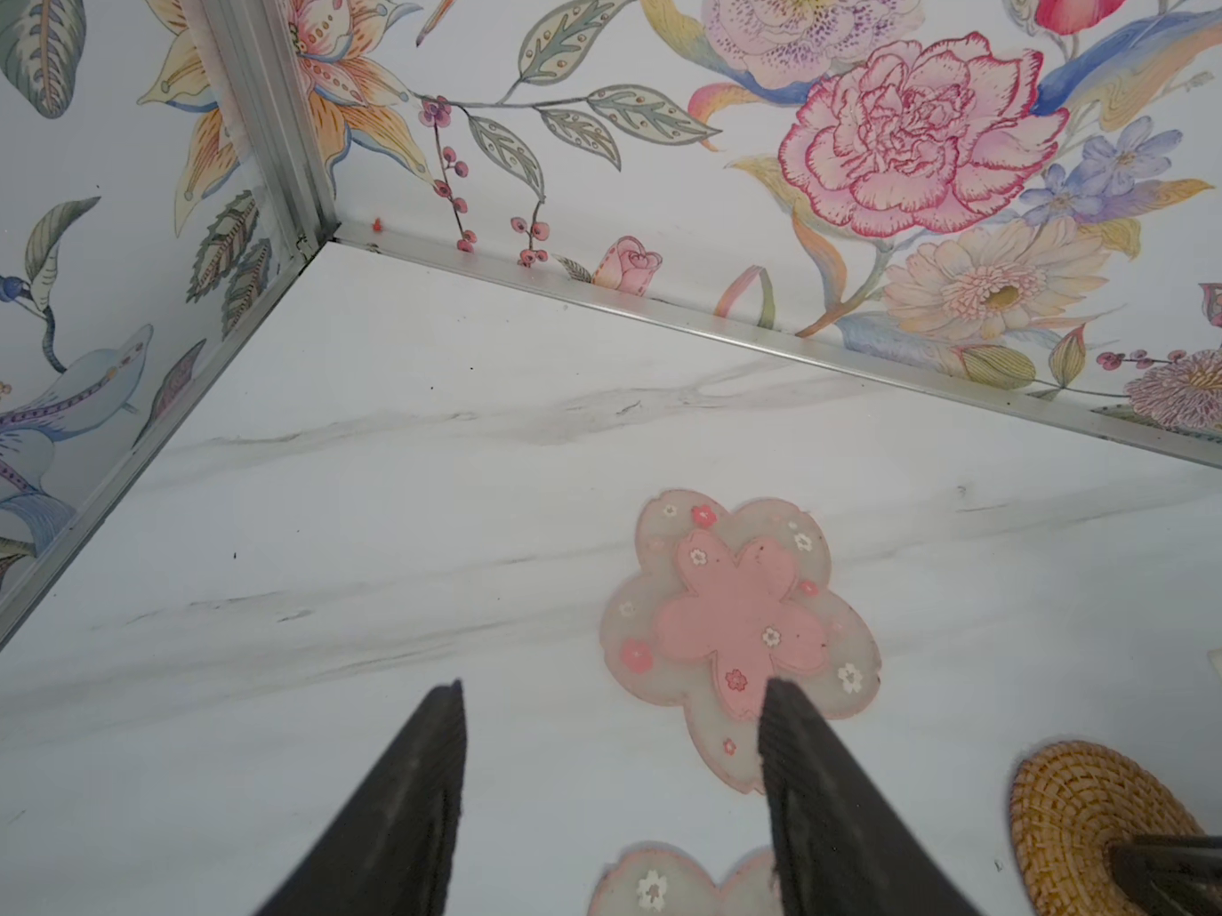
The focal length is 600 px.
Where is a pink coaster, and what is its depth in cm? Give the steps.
Position in the image: (727, 617)
Edges: (642, 699), (826, 547)
Size in the image = sqrt((826 - 642)^2 + (699 - 547)^2) = 239 px
Real size: about 14.1 cm
Depth = focal length * real size / size in the image = 600 * 14.1 / 239 = 35.4 cm
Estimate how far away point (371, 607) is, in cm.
31.8
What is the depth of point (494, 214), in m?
0.490
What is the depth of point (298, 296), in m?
0.441
